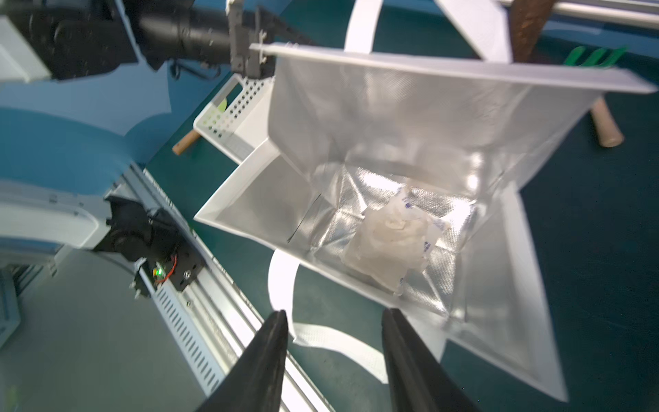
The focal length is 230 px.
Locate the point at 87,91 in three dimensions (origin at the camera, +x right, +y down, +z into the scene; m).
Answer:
(-0.542, -0.216, 0.515)

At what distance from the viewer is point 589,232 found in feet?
1.051

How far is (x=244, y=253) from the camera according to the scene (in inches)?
17.93

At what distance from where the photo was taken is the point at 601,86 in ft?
0.368

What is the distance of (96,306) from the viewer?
1.641ft

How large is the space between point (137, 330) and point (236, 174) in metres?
0.479

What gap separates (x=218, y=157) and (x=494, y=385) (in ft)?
2.104

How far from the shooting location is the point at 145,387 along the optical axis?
408 mm

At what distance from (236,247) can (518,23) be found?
594 mm

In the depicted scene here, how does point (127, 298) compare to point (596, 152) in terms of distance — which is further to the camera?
point (127, 298)

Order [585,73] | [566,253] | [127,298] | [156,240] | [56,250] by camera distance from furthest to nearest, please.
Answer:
[56,250] > [127,298] > [156,240] > [566,253] > [585,73]

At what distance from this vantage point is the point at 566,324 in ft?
0.959

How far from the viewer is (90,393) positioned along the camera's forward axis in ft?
1.409

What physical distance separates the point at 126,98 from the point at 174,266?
0.420m

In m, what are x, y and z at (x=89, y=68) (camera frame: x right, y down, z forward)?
(-0.247, -0.122, 0.236)

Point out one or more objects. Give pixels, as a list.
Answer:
- ice pack (388, 242)

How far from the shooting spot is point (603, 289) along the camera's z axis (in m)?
0.295

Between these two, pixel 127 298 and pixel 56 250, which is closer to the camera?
pixel 127 298
